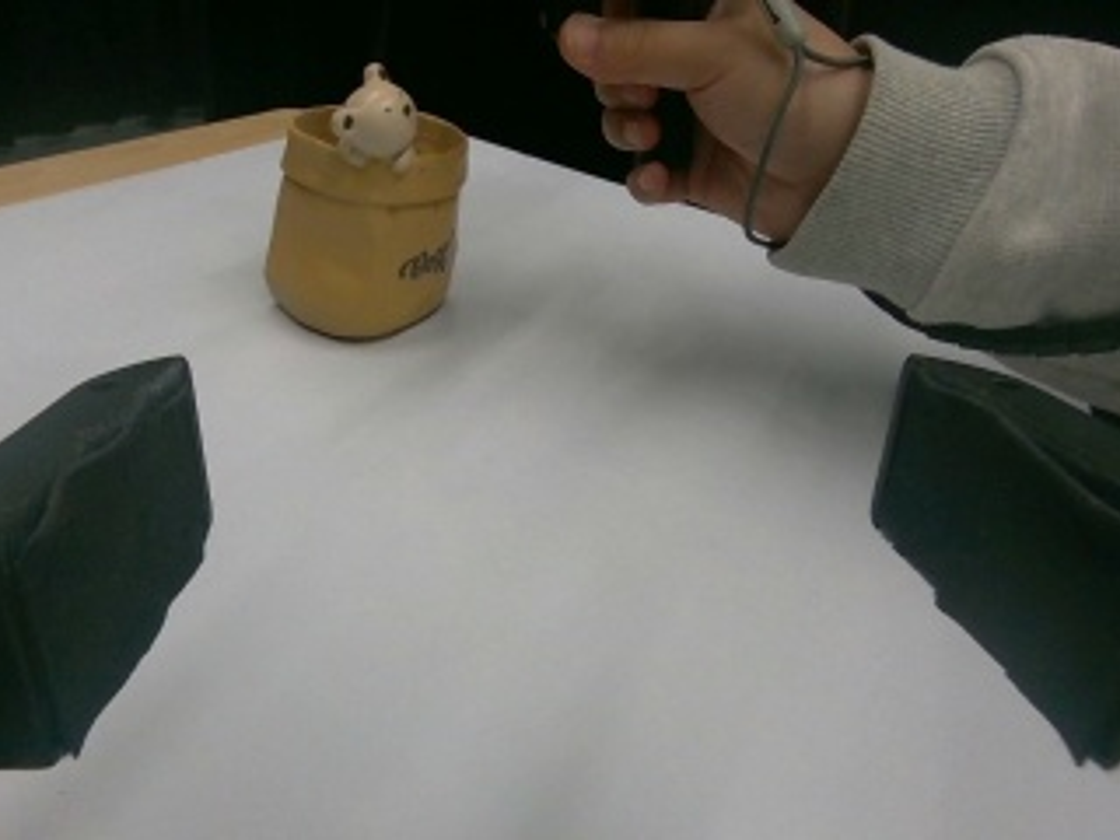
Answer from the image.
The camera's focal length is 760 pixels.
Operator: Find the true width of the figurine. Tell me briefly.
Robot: Roughly 2.8 cm.
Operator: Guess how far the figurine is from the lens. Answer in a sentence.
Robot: The figurine sits about 26.6 cm away.
